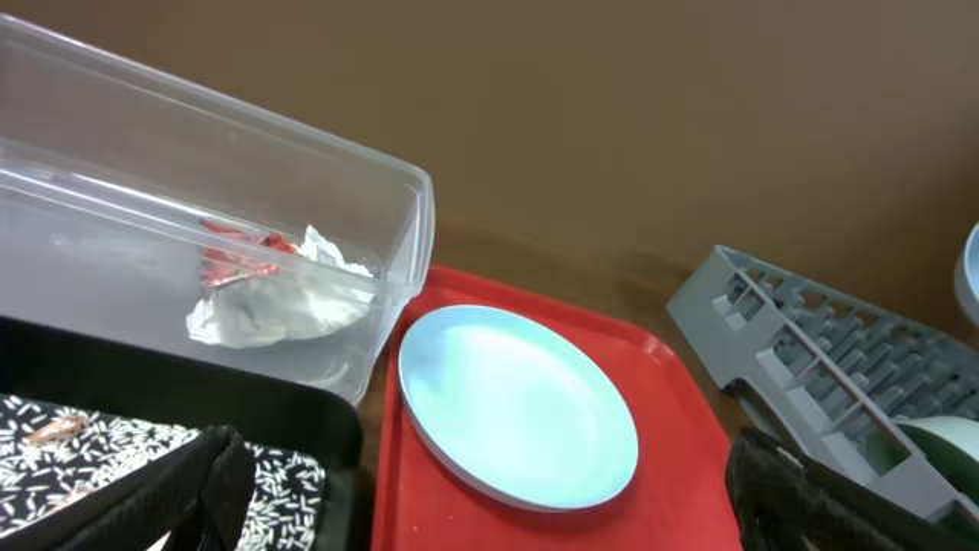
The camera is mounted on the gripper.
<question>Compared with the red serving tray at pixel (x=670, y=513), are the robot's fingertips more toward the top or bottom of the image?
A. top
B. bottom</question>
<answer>A</answer>
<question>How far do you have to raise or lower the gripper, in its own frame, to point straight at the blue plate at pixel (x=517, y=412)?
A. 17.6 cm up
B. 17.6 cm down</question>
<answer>B</answer>
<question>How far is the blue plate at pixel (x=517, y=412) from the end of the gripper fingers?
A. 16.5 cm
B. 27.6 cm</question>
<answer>B</answer>
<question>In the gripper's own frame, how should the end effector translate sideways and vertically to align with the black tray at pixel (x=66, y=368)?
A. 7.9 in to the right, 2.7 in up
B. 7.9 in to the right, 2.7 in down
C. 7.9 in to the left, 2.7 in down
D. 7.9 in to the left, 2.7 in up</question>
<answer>C</answer>
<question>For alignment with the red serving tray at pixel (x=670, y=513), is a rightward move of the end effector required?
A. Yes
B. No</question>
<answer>A</answer>
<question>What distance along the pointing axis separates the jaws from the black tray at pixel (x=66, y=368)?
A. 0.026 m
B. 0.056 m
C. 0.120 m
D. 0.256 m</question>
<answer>C</answer>
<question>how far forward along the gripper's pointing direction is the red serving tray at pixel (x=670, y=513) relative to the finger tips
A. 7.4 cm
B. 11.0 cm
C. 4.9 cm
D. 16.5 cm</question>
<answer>D</answer>
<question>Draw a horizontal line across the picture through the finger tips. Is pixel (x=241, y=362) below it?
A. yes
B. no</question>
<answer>B</answer>
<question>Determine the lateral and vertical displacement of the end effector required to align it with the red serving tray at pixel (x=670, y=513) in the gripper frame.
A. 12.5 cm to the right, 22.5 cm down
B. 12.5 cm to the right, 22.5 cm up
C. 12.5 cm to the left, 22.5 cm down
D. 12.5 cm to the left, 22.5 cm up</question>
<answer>A</answer>
